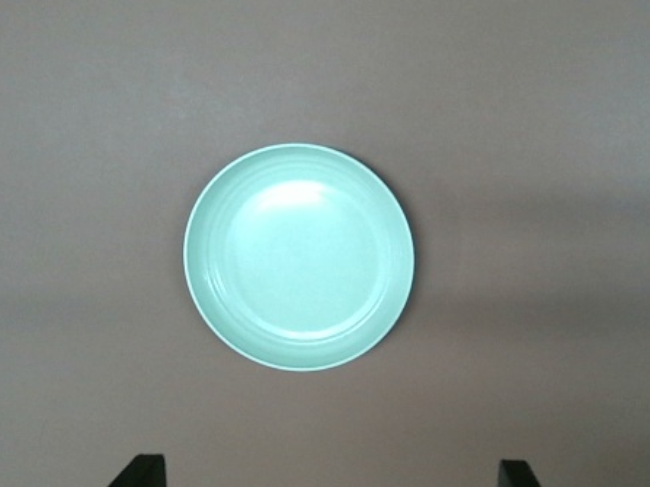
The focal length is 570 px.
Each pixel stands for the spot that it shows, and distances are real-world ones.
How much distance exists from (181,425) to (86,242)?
0.20 m

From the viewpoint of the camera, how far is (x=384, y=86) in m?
0.49

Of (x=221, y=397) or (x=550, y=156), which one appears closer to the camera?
(x=550, y=156)

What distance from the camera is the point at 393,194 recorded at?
0.50 meters

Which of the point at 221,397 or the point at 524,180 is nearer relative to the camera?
the point at 524,180

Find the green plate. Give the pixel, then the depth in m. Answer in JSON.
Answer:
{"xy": [297, 255], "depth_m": 0.511}

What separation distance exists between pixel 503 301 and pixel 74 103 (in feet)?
1.38

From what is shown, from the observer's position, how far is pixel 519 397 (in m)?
0.51

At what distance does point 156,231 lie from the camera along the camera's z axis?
52.7 cm

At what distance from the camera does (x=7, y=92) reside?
52.3cm

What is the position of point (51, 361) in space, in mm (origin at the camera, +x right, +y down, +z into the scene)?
(-263, 114, 557)

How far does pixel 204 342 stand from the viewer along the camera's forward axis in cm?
53.7

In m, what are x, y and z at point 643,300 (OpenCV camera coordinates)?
(0.288, 0.051, 0.484)

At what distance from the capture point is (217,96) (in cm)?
50.3

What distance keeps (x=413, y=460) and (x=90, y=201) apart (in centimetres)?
38.7

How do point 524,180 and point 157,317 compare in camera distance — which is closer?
point 524,180

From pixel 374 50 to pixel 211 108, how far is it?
14.9 cm

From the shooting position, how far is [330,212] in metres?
0.50
